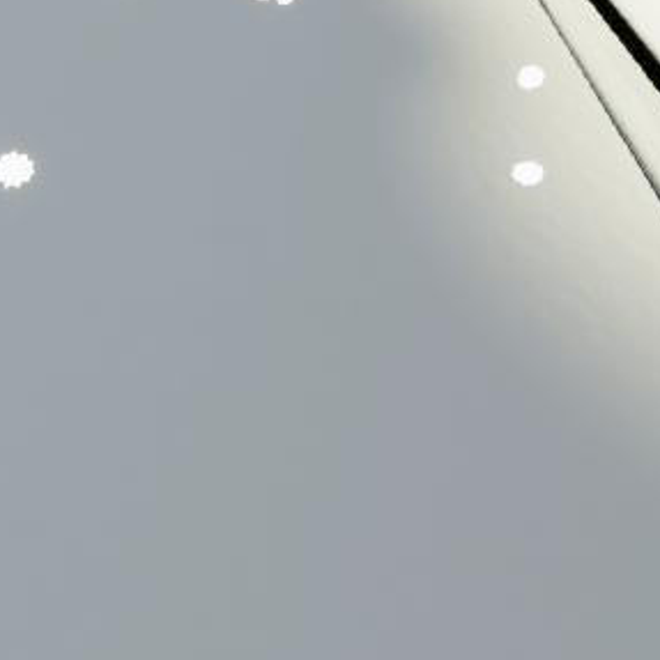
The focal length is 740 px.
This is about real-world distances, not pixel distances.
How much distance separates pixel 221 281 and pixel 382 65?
308 cm

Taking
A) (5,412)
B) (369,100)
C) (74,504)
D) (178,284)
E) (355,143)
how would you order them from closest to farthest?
(74,504), (5,412), (178,284), (355,143), (369,100)

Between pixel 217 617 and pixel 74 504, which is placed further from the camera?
pixel 74 504

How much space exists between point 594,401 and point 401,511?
3.78ft

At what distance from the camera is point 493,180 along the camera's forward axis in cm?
517

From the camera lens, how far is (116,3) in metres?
7.46

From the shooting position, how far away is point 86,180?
505 cm

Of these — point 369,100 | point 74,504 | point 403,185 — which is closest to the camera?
point 74,504

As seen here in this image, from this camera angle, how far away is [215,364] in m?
3.92

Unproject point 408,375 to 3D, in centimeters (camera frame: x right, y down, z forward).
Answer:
(36, 21, 393)

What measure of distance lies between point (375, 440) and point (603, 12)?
5229mm

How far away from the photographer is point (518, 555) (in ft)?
10.8

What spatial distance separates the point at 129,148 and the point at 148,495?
9.95 feet

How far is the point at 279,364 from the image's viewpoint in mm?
3939

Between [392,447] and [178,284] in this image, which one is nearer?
[392,447]

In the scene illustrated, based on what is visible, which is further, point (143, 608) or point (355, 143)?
point (355, 143)

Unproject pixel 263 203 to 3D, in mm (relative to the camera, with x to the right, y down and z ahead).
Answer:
(-469, -862, 4909)

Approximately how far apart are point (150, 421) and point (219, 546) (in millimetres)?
744

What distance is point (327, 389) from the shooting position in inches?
151

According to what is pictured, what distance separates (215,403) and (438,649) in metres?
1.45

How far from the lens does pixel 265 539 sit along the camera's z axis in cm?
325

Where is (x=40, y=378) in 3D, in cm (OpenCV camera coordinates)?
(-155, 26, 376)

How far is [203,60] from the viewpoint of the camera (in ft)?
21.2
